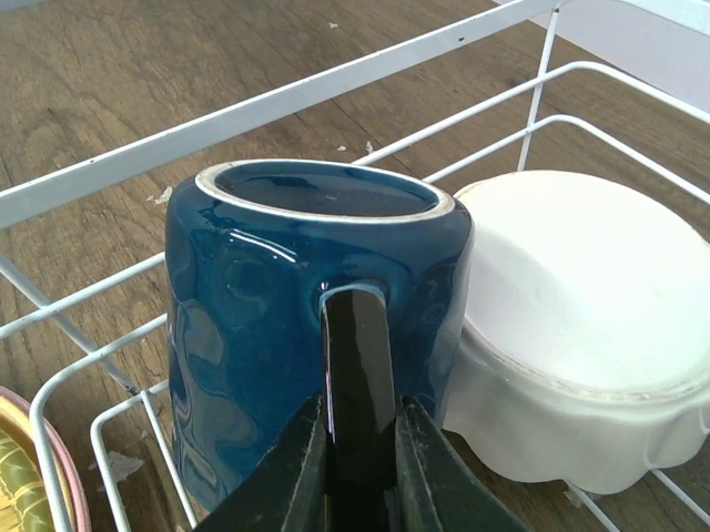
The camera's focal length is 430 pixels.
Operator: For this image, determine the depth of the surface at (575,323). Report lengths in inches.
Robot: around 5.7 inches
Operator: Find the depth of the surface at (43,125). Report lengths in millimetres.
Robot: around 324 millimetres
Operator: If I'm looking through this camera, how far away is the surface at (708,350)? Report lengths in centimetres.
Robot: around 13.6 centimetres
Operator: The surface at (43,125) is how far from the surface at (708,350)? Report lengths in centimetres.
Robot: around 41.6 centimetres
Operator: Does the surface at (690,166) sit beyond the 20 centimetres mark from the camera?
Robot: yep
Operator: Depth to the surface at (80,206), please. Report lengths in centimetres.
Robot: around 27.4 centimetres
